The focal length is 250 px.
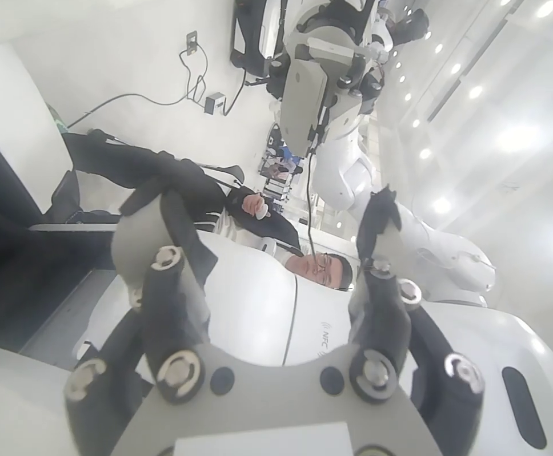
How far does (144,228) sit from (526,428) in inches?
16.10

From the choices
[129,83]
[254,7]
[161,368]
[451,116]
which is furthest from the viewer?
[451,116]

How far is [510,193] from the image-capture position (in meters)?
3.710

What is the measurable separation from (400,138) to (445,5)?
9.461 feet

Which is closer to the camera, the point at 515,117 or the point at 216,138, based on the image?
the point at 216,138

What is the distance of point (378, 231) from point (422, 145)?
20.615ft

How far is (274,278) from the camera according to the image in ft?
1.069

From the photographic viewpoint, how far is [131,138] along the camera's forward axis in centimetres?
134.2

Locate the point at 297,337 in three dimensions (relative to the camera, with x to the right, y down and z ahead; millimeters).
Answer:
(24, 114, 290)

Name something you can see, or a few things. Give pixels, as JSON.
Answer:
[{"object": "tie", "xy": [311, 209]}]

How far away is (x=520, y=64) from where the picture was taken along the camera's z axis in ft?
12.045

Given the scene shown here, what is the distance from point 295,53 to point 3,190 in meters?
0.627

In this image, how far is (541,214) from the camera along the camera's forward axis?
3346mm

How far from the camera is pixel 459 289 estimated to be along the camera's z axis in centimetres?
47.3

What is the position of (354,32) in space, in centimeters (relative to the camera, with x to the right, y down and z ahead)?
(7.2, -18.2, 21.2)

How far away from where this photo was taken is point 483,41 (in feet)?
13.814

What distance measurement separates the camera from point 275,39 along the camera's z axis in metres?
1.970

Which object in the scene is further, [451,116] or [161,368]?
[451,116]
